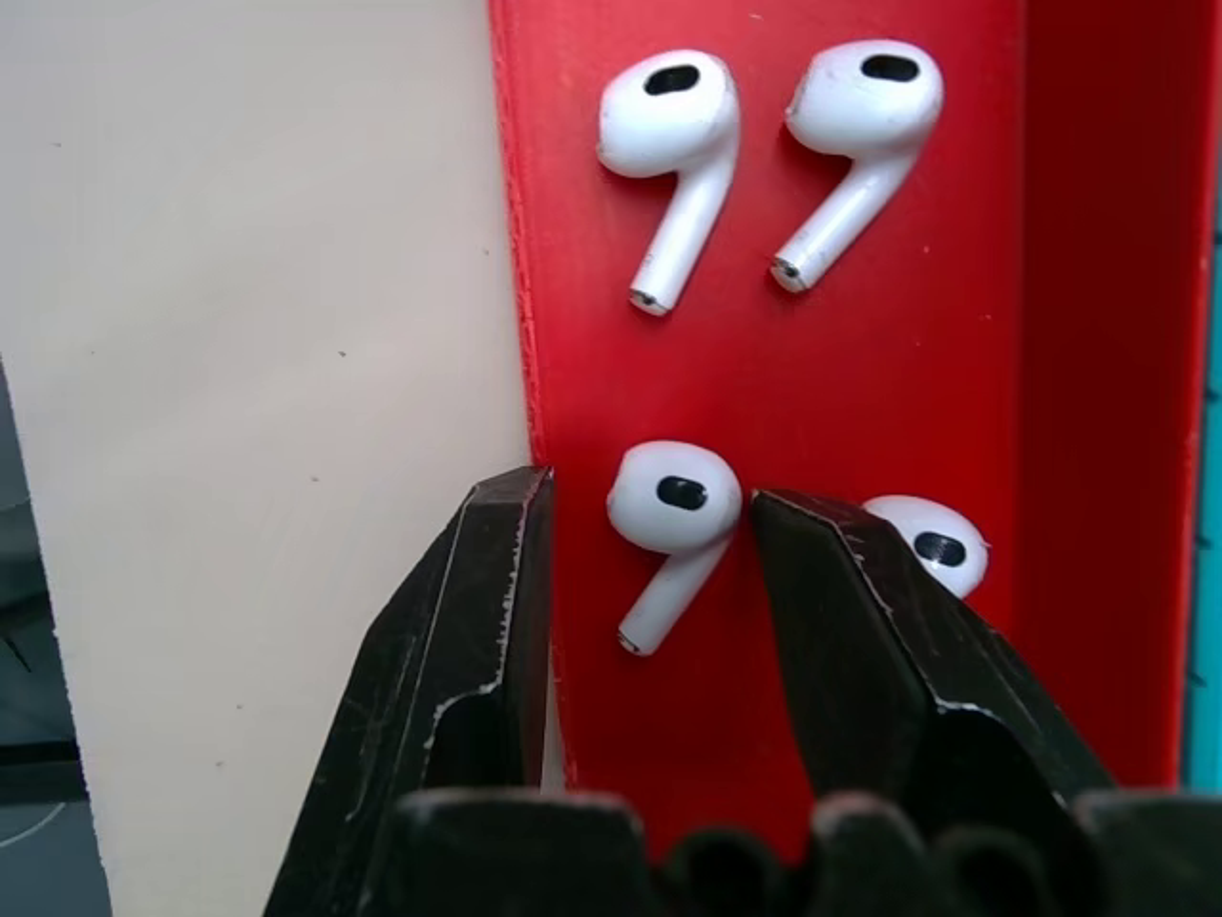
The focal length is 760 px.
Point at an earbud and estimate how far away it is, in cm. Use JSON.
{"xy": [669, 520], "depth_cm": 9.6}
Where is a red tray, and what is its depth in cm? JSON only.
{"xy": [762, 384], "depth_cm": 10.6}
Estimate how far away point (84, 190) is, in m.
0.104
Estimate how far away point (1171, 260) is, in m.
0.078
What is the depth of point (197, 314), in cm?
10.6
